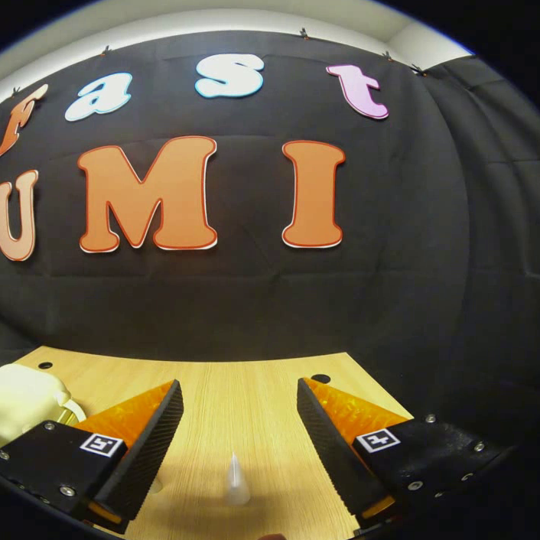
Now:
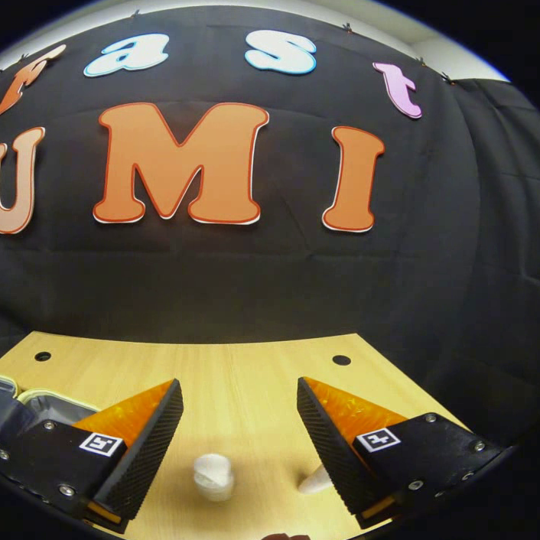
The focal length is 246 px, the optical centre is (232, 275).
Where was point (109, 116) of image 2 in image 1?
[85, 160]
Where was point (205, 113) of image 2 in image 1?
[160, 150]
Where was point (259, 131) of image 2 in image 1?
[209, 160]
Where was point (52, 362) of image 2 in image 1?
[54, 371]
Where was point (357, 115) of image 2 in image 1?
[312, 126]
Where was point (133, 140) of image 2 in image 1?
[105, 180]
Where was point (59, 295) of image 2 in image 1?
[59, 314]
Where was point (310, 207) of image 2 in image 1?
[270, 227]
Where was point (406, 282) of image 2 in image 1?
[394, 295]
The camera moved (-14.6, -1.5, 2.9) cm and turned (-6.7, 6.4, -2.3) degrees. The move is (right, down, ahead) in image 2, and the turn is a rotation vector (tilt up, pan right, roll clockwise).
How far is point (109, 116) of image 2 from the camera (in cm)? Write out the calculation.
Match in image 1: (85, 160)
Lens distortion: too large to triangulate
Depth by eye ≈ 36.8 cm
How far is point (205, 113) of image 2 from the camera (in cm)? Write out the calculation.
Match in image 1: (160, 150)
Lens distortion: too large to triangulate
Depth by eye ≈ 39.7 cm
